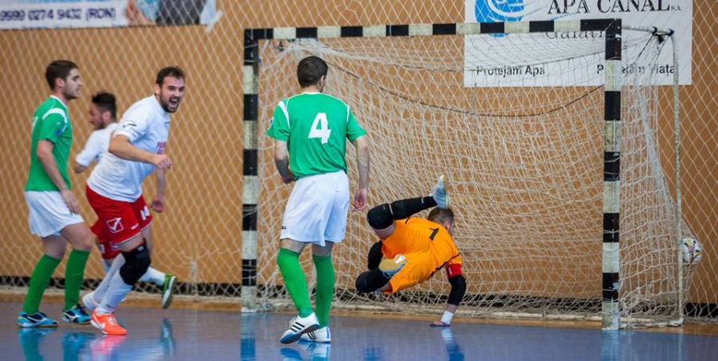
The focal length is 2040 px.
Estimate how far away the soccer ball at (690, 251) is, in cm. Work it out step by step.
Edge pixels: (688, 236), (688, 265)
Physical span ≈ 23.3 cm
Span in the image = 265 - 236 = 29 px
Distance from the camera = focal length × physical span / span in the image = 2040 × 23.3 / 29 = 1639.0 cm
